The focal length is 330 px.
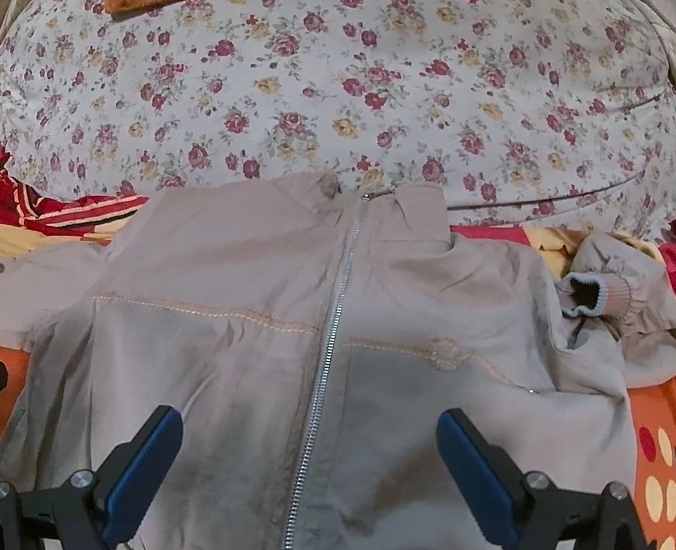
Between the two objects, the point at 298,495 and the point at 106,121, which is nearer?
the point at 298,495

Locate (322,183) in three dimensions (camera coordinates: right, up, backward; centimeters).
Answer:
(-1.3, 8.7, -30.3)

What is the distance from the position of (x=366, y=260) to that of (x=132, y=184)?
30.8 centimetres

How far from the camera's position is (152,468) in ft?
0.239

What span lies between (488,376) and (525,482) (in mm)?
125

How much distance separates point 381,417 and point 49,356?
0.228 meters

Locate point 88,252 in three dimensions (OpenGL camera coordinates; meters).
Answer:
(-0.246, 0.031, -0.259)

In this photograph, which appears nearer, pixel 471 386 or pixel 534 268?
pixel 471 386

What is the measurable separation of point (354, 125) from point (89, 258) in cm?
30.1

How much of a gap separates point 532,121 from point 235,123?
35.4 cm

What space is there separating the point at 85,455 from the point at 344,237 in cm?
25.4

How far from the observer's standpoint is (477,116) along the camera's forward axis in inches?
12.83

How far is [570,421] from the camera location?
145mm

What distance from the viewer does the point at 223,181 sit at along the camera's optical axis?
346 mm

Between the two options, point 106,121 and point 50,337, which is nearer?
point 50,337

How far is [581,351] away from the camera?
182mm

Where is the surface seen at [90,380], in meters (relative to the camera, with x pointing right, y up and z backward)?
(-0.159, -0.064, -0.160)

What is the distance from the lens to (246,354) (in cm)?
19.1

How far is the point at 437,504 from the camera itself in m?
0.126

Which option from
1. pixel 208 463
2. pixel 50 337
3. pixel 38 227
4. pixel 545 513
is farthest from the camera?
pixel 38 227

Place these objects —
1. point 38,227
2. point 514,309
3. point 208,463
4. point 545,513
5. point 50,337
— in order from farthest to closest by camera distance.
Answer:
point 38,227 → point 514,309 → point 50,337 → point 208,463 → point 545,513

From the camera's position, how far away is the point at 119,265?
0.787 ft

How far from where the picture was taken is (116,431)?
138 millimetres
